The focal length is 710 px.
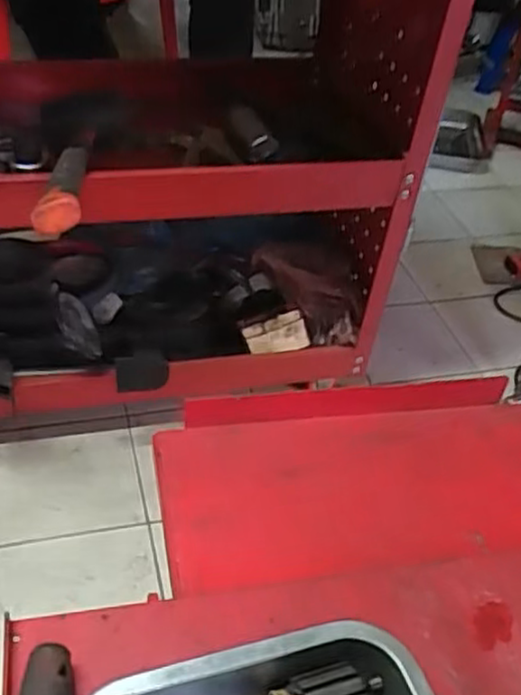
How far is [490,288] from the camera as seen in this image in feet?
4.599

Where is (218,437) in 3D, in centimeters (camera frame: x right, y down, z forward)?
(-3.7, 7.9, 61.7)

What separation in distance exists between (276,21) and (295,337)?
5.500ft

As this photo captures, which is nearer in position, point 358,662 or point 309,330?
point 358,662

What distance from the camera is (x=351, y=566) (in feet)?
1.692

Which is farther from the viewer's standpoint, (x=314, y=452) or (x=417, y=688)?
(x=314, y=452)

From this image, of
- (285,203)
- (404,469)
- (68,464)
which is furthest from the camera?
(68,464)

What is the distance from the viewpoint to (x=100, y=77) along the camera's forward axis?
994mm

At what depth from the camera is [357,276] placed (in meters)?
1.067

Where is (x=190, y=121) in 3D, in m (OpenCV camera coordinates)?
(-0.095, -0.305, 0.968)

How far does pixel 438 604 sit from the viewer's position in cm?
50.0

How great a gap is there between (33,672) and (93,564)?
47.5cm

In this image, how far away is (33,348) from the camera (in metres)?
0.989

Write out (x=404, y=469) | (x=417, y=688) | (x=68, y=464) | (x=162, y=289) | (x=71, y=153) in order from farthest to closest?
1. (x=162, y=289)
2. (x=68, y=464)
3. (x=71, y=153)
4. (x=404, y=469)
5. (x=417, y=688)

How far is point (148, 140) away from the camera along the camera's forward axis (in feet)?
3.108

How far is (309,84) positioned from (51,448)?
0.618 meters

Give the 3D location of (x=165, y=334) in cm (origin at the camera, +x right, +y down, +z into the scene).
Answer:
(-13.9, -1.9, 103.4)

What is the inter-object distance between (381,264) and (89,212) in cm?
40.4

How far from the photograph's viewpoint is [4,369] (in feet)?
2.951

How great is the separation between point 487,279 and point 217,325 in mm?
650

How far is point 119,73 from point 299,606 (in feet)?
2.510

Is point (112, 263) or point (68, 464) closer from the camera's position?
point (68, 464)

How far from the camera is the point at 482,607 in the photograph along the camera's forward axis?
1.657 ft
